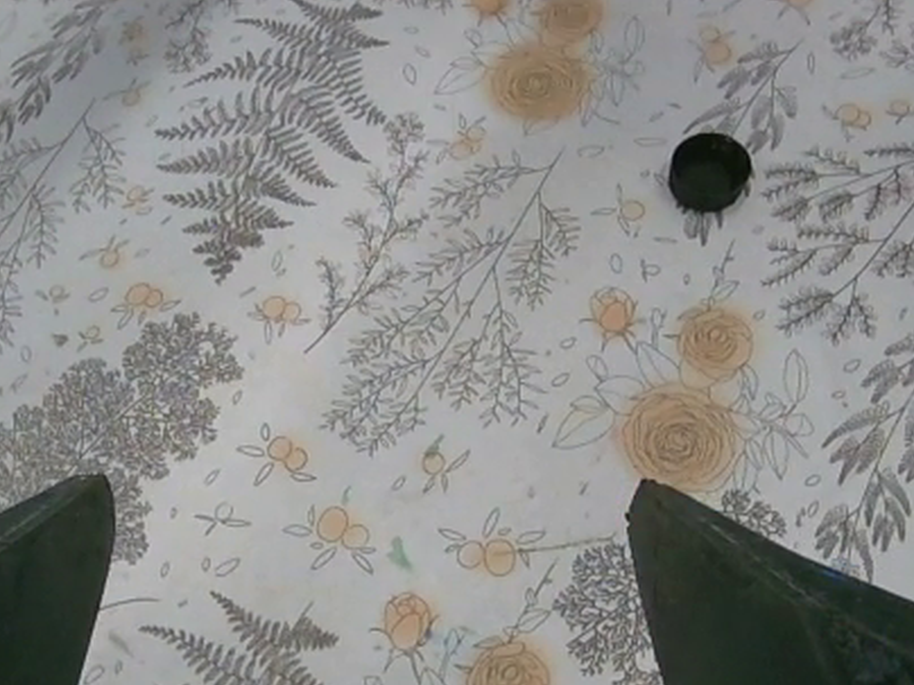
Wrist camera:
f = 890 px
Q1. Is the black cap at [711, 166] narrow enough to fit between fingers that open to 48 mm? (Y/N)
A1. Y

Q2. Does the black cap at [711, 166] have to move left or right to be centred horizontally in the picture?
A2. Left

